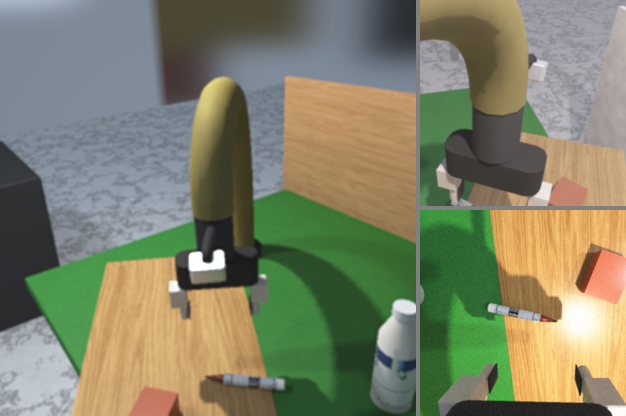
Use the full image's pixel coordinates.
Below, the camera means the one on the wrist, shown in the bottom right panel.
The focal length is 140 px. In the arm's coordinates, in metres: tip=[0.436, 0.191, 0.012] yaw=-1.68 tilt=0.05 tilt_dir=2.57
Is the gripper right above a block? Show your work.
Block: pixel (607, 276)
Where the gripper would land: (540, 333)
Error right in the picture ≈ 0.097 m
Error up in the picture ≈ 0.107 m
Picture right, in the arm's axes = (cos(yaw), sin(yaw)) = (cos(-1.68), sin(-1.68)) = (-0.109, -0.994)
Picture up, in the arm's axes = (-sin(yaw), cos(yaw)) = (0.994, -0.109)
Move = error right × picture right + error up × picture up = 0.097 × (-0.109, -0.994) + 0.107 × (0.994, -0.109) = (0.096, -0.108) m
Goal = tip + move = (0.436, 0.191) + (0.096, -0.108) = (0.532, 0.083) m
Length of the move = √(0.096² + (-0.108)²) = 0.144 m
Lined up (within 0.02 m)? 0.144 ≥ 0.02, so no
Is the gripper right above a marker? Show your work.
Marker: pixel (518, 313)
Where the gripper would land: (540, 333)
Error right in the picture ≈ -0.038 m
Error up in the picture ≈ 0.043 m
Picture right, in the arm's axes = (cos(yaw), sin(yaw)) = (cos(-1.68), sin(-1.68)) = (-0.109, -0.994)
Picture up, in the arm's axes = (-sin(yaw), cos(yaw)) = (0.994, -0.109)
Move = error right × picture right + error up × picture up = -0.038 × (-0.109, -0.994) + 0.043 × (0.994, -0.109) = (0.047, 0.033) m
Goal = tip + move = (0.436, 0.191) + (0.047, 0.033) = (0.483, 0.224) m
Length of the move = √(0.047² + 0.033²) = 0.057 m
Lined up (within 0.02 m)? 0.057 ≥ 0.02, so no
